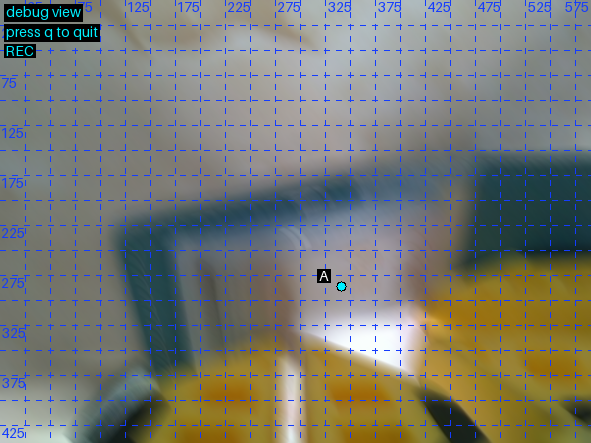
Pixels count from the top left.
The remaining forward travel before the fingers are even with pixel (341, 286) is 0.8 cm.
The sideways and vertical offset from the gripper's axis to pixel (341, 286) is 1.2 cm right and 1.6 cm up.
